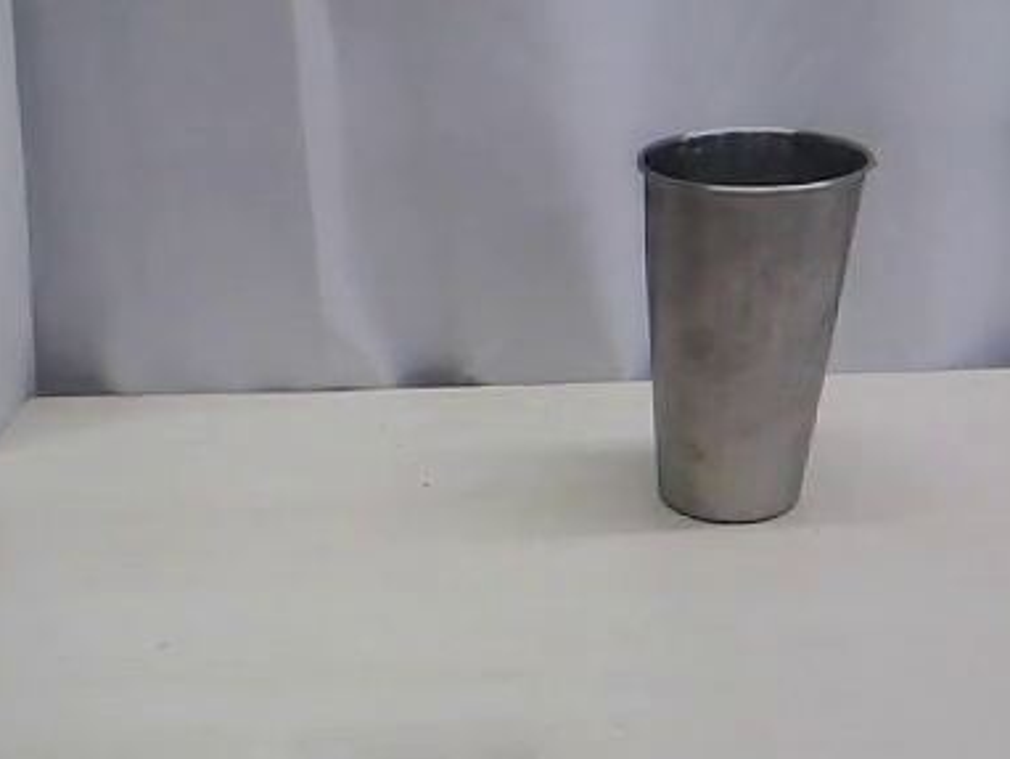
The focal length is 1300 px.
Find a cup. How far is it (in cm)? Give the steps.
Location: (749, 316)
Edge pixels: (756, 130), (756, 522)
Size in the image = 522 - 130 = 392 px
Physical size ≈ 16.2 cm
Distance = focal length × physical size / size in the image = 1300 × 16.2 / 392 = 53.7 cm
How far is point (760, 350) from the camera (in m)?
0.504
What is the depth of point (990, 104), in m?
0.618
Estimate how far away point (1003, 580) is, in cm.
50.4
